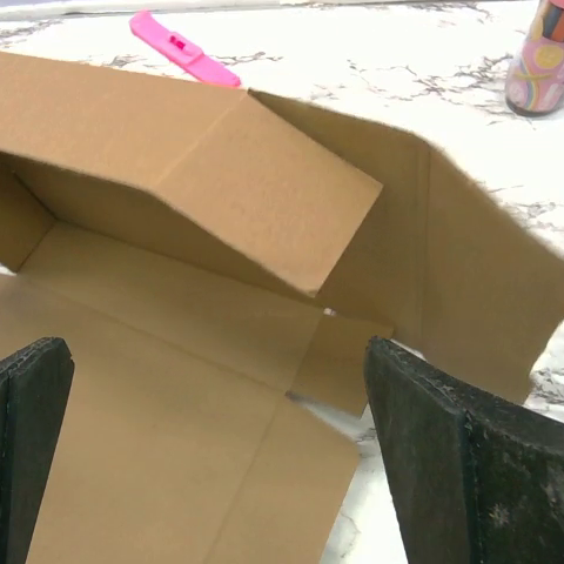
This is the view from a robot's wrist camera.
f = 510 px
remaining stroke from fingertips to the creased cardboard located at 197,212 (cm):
5.9
